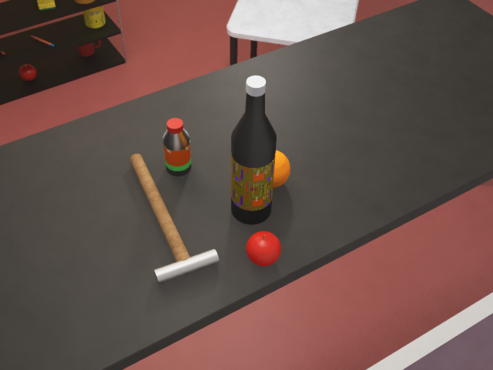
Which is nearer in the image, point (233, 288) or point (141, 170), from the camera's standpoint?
point (233, 288)

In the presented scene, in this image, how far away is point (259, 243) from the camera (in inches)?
41.12

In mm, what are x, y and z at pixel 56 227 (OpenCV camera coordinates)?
(-347, 77, 1129)

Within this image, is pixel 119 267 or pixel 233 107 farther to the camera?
pixel 233 107

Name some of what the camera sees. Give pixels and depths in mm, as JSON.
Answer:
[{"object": "bottle", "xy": [253, 158], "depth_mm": 1014}]

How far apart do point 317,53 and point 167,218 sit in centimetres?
63.3

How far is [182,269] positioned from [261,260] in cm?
13.5

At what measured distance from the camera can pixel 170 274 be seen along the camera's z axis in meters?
1.04

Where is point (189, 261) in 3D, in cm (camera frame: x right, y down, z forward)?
(-9.6, 13.0, 105.0)

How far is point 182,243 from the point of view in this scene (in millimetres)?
1082

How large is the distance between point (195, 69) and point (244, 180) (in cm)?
178.5

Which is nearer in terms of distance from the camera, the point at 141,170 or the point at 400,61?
the point at 141,170

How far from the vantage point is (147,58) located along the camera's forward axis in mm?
2805

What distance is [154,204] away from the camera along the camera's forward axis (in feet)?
3.74

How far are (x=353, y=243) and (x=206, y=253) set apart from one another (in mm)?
272

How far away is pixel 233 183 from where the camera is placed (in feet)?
3.58

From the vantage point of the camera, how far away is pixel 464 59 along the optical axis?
150.2cm

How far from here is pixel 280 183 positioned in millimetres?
1173
